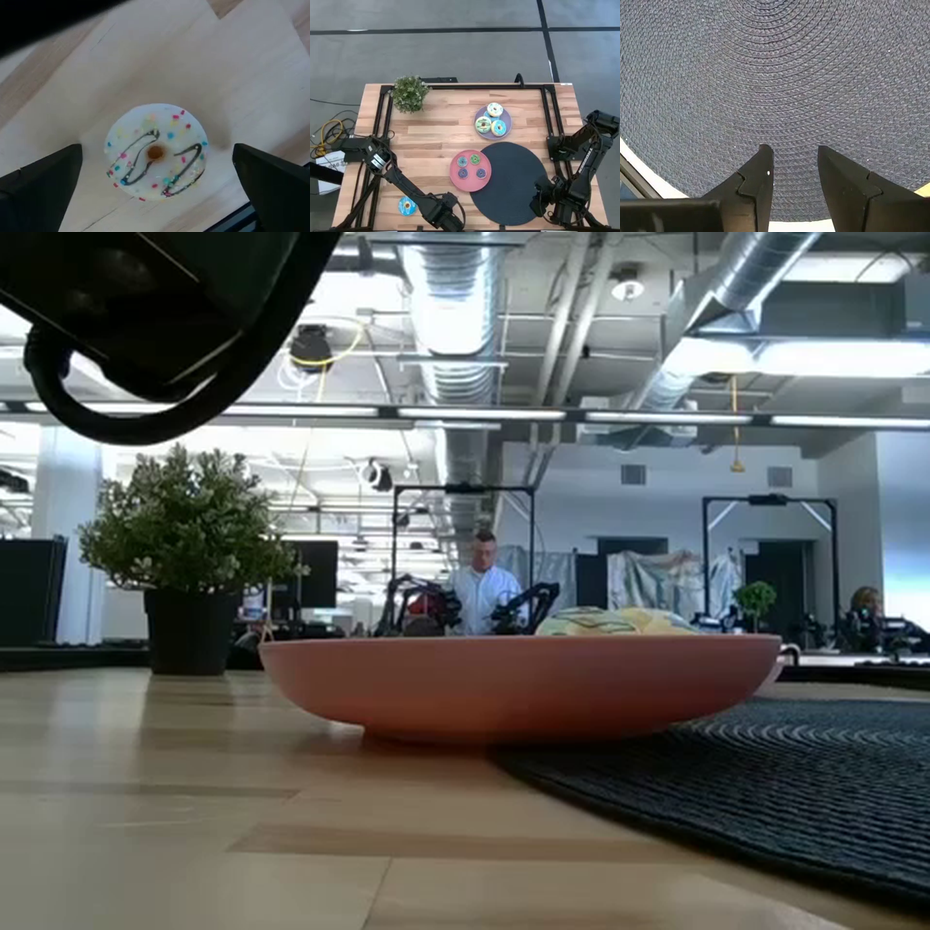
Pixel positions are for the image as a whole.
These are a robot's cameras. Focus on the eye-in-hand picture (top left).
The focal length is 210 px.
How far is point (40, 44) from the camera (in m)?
0.090
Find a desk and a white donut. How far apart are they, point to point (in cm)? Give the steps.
Desk: pixel (236, 58), depth ≈ 9.7 cm
White donut: pixel (155, 152), depth ≈ 9.6 cm
Gap across the image ≈ 5.8 cm
Depth gap = 9.7 - 9.6 = 0.1 cm
Total distance = √(gap across the image² + depth gap²) = √(5.8² + 0.1²) = 5.8 cm
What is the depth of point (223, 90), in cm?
10.2
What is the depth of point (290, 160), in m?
0.119
